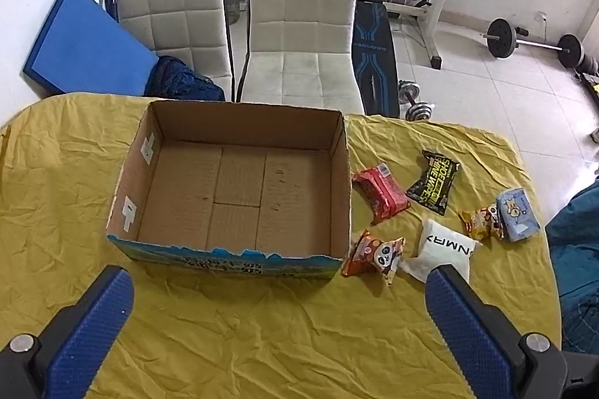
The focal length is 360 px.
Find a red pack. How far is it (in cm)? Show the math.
Location: (377, 184)
Edge pixels: (370, 167), (392, 216)
Span in the image = sqrt((392 - 370)^2 + (216 - 167)^2) = 54 px
True span ≈ 9.4 cm
Distance = focal length * true span / span in the image = 360 * 9.4 / 54 = 62.7 cm
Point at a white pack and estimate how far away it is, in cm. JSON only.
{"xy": [441, 244], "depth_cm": 51.2}
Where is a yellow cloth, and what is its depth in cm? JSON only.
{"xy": [220, 371], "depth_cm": 44.4}
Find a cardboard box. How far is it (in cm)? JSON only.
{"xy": [223, 186], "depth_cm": 61.4}
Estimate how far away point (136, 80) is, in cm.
102.9
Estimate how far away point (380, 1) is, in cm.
200.9
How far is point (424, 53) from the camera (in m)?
2.058
